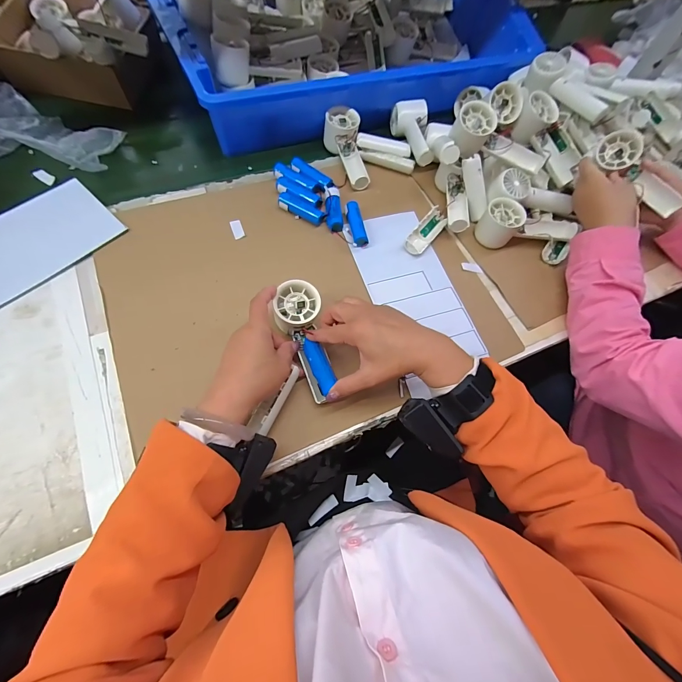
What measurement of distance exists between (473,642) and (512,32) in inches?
35.61

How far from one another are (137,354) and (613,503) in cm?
51.8

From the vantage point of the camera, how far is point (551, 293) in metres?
0.502

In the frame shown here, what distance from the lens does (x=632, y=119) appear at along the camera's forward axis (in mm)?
599

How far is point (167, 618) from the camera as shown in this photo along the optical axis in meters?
0.244

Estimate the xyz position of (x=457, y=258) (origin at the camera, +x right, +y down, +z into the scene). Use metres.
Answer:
(0.182, -0.130, 0.517)

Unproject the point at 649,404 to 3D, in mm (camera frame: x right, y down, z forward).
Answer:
(351, 72, 377)

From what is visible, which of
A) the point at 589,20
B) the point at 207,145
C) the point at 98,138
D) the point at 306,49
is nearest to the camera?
the point at 98,138

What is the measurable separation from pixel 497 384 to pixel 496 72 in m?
0.658

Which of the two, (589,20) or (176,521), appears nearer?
(176,521)

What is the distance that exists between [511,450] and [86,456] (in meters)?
0.440

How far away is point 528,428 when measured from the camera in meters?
0.308

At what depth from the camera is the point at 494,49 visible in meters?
0.667

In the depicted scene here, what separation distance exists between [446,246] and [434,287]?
84 millimetres

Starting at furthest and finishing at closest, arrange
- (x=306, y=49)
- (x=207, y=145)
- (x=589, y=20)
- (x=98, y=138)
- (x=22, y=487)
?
1. (x=589, y=20)
2. (x=207, y=145)
3. (x=306, y=49)
4. (x=98, y=138)
5. (x=22, y=487)

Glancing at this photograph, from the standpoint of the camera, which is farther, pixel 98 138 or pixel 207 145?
pixel 207 145

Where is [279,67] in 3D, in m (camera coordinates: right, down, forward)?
(-0.105, -0.465, 0.562)

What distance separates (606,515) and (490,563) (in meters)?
0.142

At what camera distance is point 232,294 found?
1.536 ft

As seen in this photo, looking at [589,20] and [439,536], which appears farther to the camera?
[589,20]

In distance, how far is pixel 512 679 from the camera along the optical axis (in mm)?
180

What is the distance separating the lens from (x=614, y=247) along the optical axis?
1.457ft

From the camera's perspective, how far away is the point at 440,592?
0.221m
